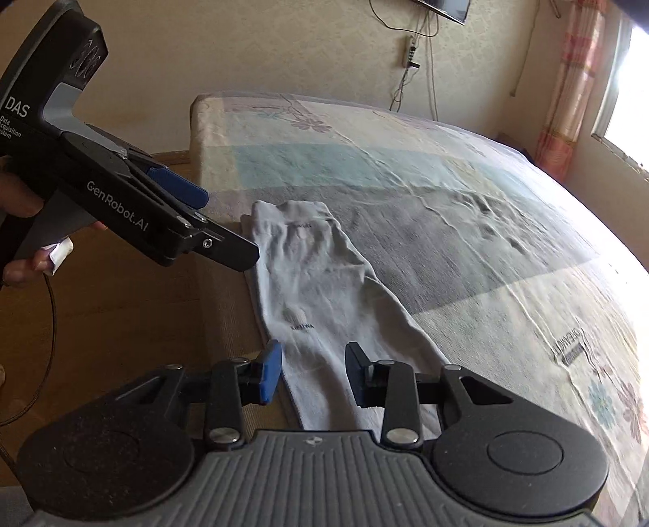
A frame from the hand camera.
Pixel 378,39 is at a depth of 1263 mm.
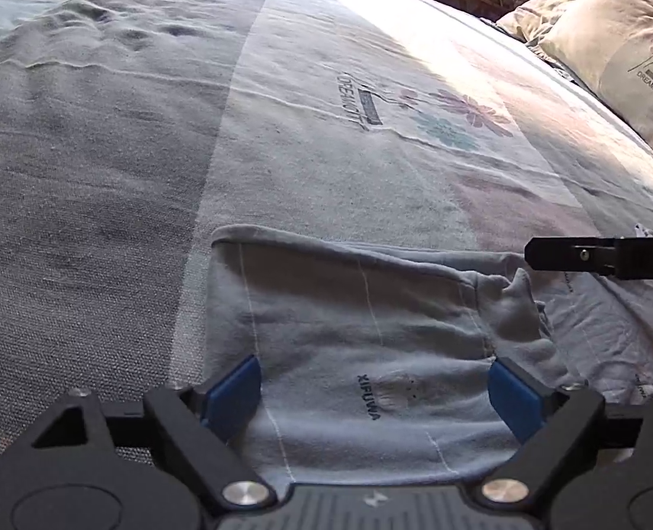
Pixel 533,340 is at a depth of 200 mm.
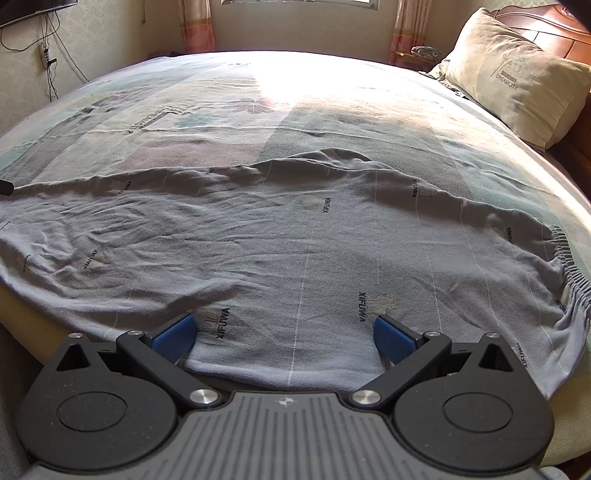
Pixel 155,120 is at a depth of 383 mm.
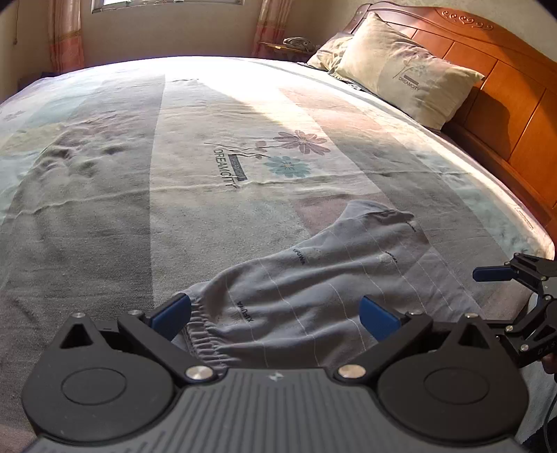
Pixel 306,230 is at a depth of 300 mm.
